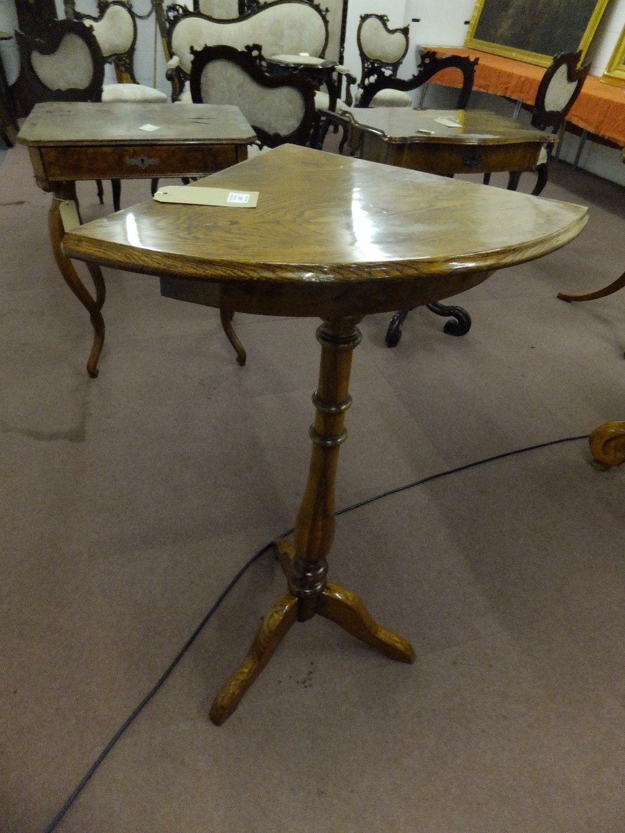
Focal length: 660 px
[INFO] the paper auction tag seen at column 207, row 197 maximum length (m): 0.132
[INFO] larger object (the table pedestal vs the turned baluster column): table pedestal
[INFO] depth at the turned baluster column (m): 0.977
[INFO] farther from camera (the paper auction tag seen at column 207, row 197 vs the table pedestal): table pedestal
